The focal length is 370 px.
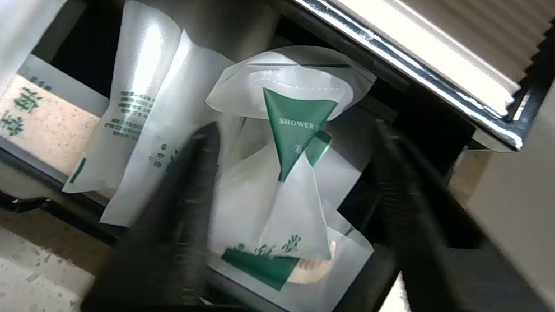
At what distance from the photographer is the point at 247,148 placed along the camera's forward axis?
13.5 cm

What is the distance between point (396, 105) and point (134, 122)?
10.7 cm

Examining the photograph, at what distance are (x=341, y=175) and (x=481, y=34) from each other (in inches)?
2.89

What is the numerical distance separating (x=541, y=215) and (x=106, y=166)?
0.394 m

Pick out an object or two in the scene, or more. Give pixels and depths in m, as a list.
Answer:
- box (401,20): 0.112 m
- shower-cap pouch (295,131): 0.117 m

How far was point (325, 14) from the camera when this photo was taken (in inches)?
4.15

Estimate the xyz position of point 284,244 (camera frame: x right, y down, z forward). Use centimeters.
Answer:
(0.3, 3.1, 12.7)

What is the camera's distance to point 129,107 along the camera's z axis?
0.127 m

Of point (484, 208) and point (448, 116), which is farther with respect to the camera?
point (484, 208)

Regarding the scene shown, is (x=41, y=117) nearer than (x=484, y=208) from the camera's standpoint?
Yes

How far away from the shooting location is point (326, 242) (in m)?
0.131

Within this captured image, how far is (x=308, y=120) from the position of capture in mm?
118

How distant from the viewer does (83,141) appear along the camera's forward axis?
0.143 m

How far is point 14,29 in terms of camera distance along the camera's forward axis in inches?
5.21

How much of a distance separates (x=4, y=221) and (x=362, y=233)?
0.157 meters

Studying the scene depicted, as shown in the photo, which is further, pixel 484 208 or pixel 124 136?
pixel 484 208

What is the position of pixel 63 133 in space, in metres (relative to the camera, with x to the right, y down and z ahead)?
(-0.085, -0.009, 0.142)

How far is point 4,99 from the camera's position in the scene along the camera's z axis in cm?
13.8
